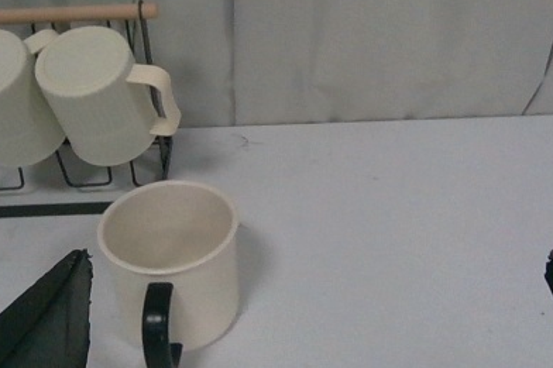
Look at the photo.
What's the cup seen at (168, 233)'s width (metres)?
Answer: roughly 0.08 metres
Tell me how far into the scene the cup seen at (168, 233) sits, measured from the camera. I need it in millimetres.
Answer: Close to 437 millimetres.
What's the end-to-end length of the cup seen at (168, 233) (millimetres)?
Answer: I'd say 117 millimetres.
